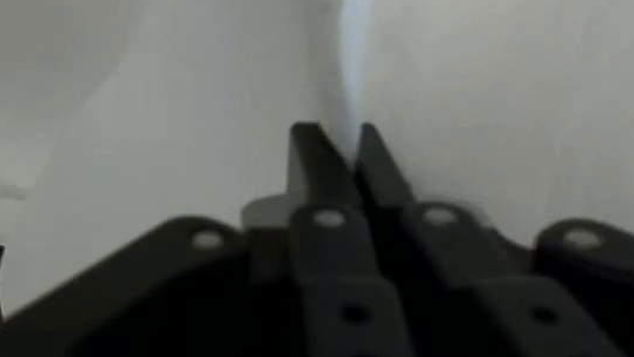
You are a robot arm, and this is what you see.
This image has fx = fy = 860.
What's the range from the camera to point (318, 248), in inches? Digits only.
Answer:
4.8
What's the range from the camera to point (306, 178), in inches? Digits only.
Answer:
5.9
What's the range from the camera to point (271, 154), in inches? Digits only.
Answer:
7.4
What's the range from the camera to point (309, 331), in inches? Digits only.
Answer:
3.8
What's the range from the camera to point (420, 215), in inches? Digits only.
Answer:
5.3
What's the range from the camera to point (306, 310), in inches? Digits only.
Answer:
4.0
